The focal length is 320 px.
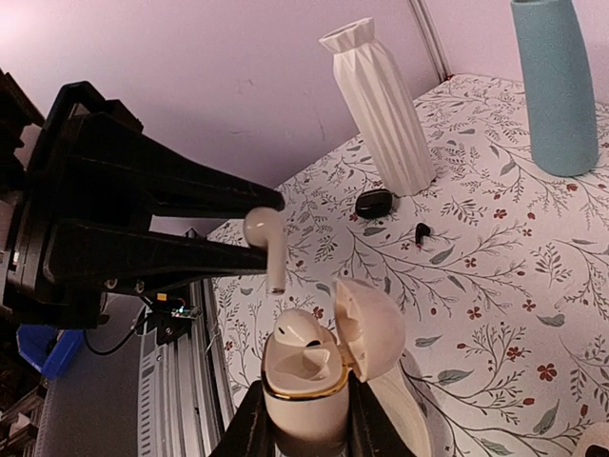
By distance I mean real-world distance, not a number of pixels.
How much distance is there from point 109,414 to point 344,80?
591mm

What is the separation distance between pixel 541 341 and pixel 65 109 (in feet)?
1.163

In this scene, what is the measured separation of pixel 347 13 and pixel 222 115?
1.164 feet

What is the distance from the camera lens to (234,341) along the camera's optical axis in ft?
1.315

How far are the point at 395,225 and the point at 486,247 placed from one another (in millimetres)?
130

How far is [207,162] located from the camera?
66.6cm

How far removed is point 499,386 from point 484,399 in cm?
1.6

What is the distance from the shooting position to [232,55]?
0.578 meters

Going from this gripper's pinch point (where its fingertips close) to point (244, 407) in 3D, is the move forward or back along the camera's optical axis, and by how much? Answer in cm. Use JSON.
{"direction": "back", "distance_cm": 1.8}

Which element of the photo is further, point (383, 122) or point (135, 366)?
point (135, 366)

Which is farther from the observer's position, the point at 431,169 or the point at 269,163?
the point at 269,163

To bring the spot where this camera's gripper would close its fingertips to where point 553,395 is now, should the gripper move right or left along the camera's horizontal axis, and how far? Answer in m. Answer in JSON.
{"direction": "right", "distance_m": 0.194}

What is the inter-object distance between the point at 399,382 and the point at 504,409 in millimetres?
93

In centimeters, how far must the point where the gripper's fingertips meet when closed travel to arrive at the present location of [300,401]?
3.1

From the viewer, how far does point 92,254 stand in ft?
0.291

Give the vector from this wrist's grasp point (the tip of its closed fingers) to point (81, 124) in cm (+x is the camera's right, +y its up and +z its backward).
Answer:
(-8.2, 8.9, 0.0)

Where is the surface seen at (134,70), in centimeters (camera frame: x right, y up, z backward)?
(-33.6, 30.6, -52.8)

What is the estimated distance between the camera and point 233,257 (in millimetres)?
103

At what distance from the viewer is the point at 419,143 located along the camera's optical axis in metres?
0.398

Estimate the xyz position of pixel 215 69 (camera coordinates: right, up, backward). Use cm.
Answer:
(-18.0, 31.3, -58.2)

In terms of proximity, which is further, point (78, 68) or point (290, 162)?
point (290, 162)

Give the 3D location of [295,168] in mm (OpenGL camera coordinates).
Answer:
(-23, 132, -736)

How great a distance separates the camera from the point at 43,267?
8.3cm

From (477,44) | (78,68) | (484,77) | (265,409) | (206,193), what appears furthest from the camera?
(484,77)

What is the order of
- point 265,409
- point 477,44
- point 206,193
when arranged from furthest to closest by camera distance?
point 477,44
point 206,193
point 265,409

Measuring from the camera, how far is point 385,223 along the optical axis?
42.7 cm

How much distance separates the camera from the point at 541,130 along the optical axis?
11.92 inches
